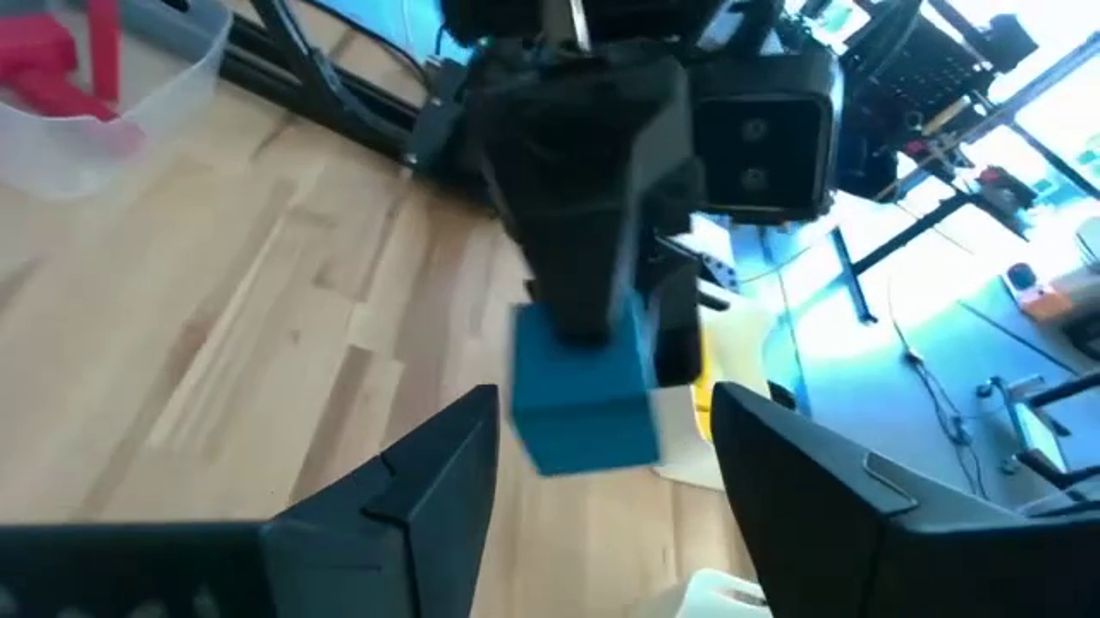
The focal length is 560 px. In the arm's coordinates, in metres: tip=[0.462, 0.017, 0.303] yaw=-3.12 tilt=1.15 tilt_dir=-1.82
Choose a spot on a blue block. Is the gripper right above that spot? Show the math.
Blue block: at (581, 411)
Going straight down, the gripper lands at: (613, 406)
Offset right in the image ≈ -0.005 m
Offset up in the image ≈ -0.001 m
Image right, in the arm's axes = (cos(yaw), sin(yaw)) = (cos(-3.12), sin(-3.12)) = (-1.000, -0.022)
Image up, in the arm's axes = (-sin(yaw), cos(yaw)) = (0.022, -1.000)
Move = offset right × image right + offset up × image up = -0.005 × (-1.000, -0.022) + (-0.001) × (0.022, -1.000) = (0.005, 0.001) m
New position = tip + move = (0.462, 0.017) + (0.005, 0.001) = (0.467, 0.018) m
Distance to move = √(0.005² + 0.001²) = 0.005 m
Lined up (within 0.02 m)? 0.005 < 0.02, so yes
